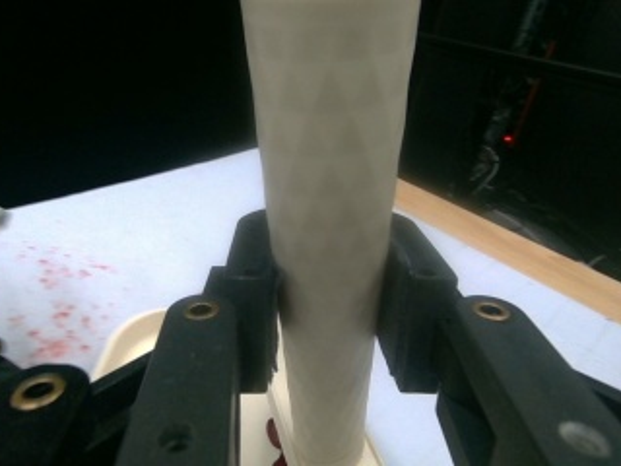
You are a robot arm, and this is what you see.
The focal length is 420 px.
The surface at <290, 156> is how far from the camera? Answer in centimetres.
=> 6.9 centimetres
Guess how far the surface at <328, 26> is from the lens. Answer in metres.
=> 0.056 metres
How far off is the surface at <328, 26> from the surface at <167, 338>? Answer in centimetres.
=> 5.0 centimetres
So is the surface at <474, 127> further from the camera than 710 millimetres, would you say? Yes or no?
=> yes
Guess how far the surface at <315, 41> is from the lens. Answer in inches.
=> 2.3 inches
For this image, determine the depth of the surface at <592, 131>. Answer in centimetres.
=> 153.5 centimetres
